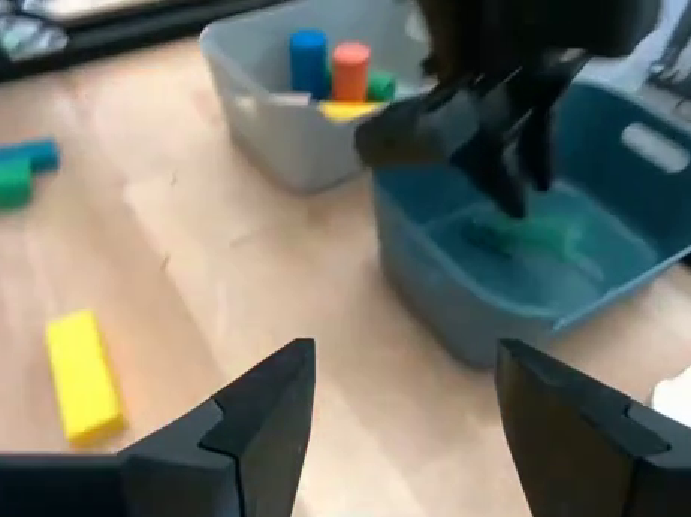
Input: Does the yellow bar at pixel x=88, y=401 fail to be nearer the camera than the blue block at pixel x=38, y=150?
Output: No
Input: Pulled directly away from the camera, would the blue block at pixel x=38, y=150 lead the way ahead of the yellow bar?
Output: Yes
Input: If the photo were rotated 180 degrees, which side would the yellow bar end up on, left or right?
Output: Right
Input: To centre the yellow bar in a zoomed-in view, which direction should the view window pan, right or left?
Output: Left
